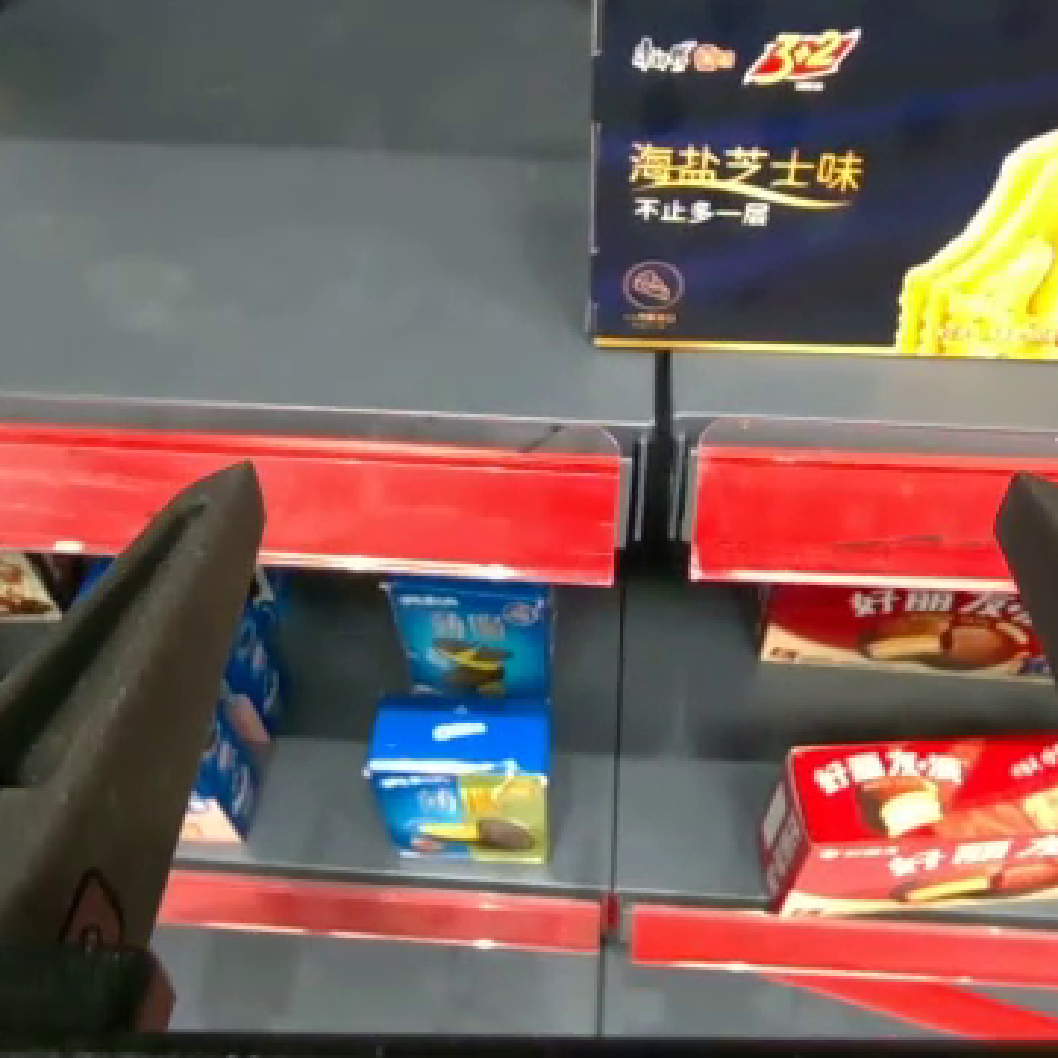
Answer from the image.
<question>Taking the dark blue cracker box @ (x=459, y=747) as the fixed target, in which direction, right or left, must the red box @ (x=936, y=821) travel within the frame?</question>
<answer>left</answer>
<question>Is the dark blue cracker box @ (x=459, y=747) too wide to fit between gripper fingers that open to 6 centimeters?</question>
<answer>yes</answer>
